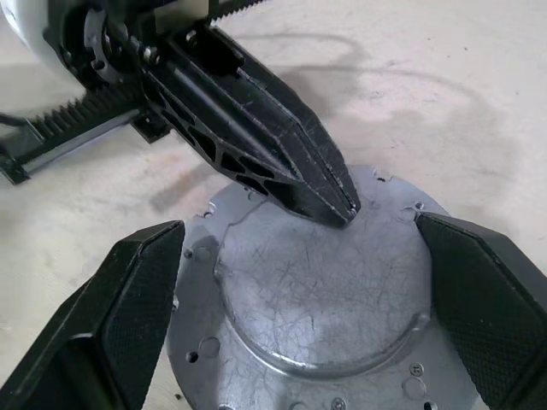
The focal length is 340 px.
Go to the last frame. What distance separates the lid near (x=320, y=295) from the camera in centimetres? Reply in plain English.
Estimated at 9.1 cm.

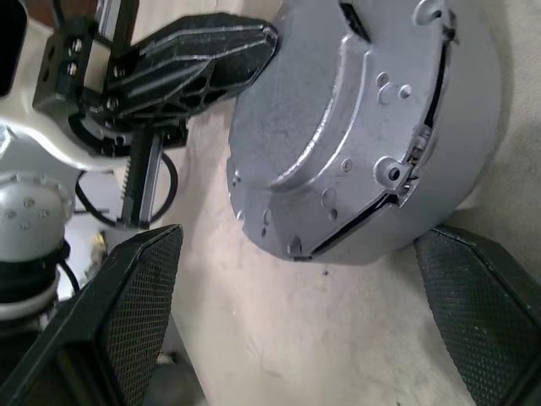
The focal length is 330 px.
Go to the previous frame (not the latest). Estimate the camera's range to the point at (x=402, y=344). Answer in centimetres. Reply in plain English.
Approximately 8.3 cm.

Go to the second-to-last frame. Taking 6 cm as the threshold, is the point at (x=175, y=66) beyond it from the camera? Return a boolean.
True

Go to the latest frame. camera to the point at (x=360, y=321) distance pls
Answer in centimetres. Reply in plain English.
It's roughly 12.5 cm from the lens.

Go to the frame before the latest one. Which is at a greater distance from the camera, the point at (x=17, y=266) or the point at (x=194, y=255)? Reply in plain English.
The farther one is the point at (x=17, y=266).

